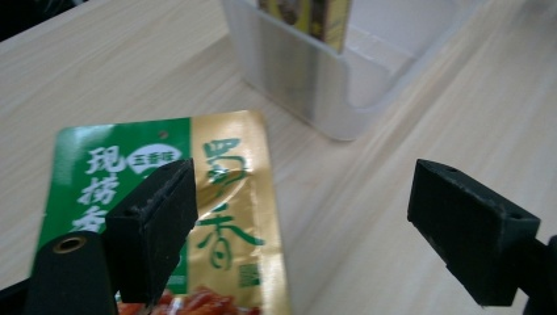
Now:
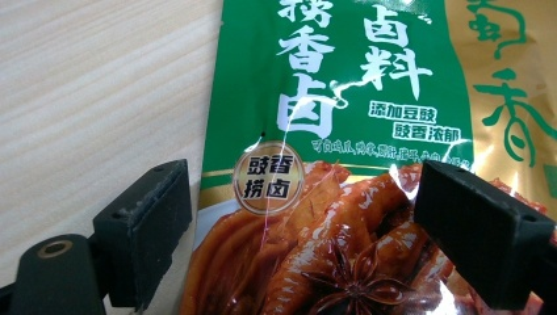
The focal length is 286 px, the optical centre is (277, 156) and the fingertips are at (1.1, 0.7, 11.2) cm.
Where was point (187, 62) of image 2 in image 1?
[23, 244]
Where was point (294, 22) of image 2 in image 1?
[86, 205]
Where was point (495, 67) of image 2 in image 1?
[215, 204]
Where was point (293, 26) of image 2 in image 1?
[84, 208]
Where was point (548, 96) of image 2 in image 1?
[253, 212]
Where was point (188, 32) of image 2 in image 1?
[28, 221]
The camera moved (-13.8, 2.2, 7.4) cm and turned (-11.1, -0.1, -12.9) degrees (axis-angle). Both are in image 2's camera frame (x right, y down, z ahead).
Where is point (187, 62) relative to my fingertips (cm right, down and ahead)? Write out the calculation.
Match in image 1: (23, 244)
Lens distortion: small
Corrected for the turn = (23, 244) rotated by (11.1, 0.1, 12.9) degrees = (22, 130)
Parallax in x = 22 - 187 = -165 px
Pixels from centre = 22 - 277 = -255 px
Depth = (focal length * move right - pixels from centre * move ahead) / parallax = (286 * (-13.8) - (-255) * 7.4) / (-165) = (-3946.8 - (-1887)) / (-165) = -2059.8 / (-165) = 12.5 cm
Right of the camera = (x - centre x) * depth / focal length = (187 - 277) * 12.5 / 286 = -3.9 cm
Down from the camera = (y - centre y) * depth / focal length = (62 - 156) * 12.5 / 286 = -4.1 cm
Offset = (right, down, depth) - fingertips = (-3.9, -4.1, 12.5) - (1.1, 0.7, 11.2) = (-5.0, -4.8, 1.3) cm
Between the fingers? no
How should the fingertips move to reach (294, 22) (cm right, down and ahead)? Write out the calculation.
Match in image 1: (86, 205)
Lens distortion: small
Corrected for the turn = (86, 205) rotated by (11.1, 0.1, 12.9) degrees = (87, 106)
Parallax in x = 87 - 294 = -207 px
Pixels from centre = 87 - 277 = -190 px
Depth = (focal length * move right - pixels from centre * move ahead) / parallax = (286 * (-13.8) - (-190) * 7.4) / (-207) = (-3946.8 - (-1406)) / (-207) = -2540.8 / (-207) = 12.3 cm
Right of the camera = (x - centre x) * depth / focal length = (294 - 277) * 12.3 / 286 = 0.7 cm
Down from the camera = (y - centre y) * depth / focal length = (22 - 156) * 12.3 / 286 = -5.8 cm
Offset = (right, down, depth) - fingertips = (0.7, -5.8, 12.3) - (1.1, 0.7, 11.2) = (-0.4, -6.5, 1.1) cm
Between the fingers? no
